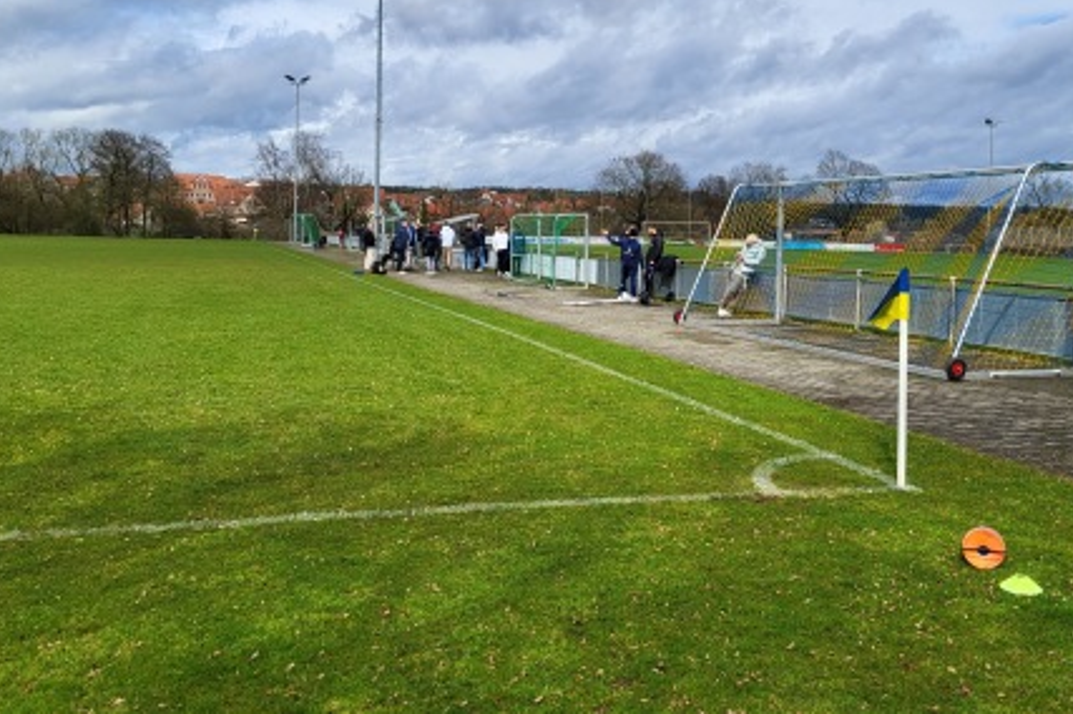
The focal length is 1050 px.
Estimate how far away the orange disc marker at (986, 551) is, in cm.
503.1
